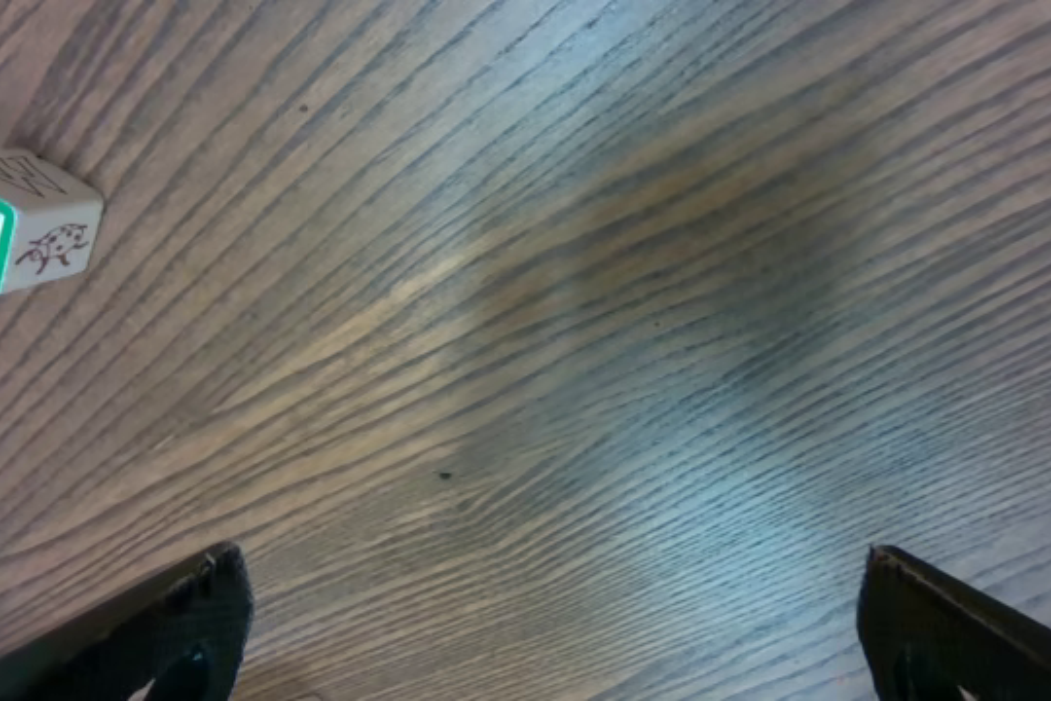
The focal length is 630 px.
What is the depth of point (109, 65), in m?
0.184
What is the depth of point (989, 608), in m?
0.071
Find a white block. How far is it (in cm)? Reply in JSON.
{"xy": [18, 213], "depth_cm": 17.2}
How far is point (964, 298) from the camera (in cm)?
17.1
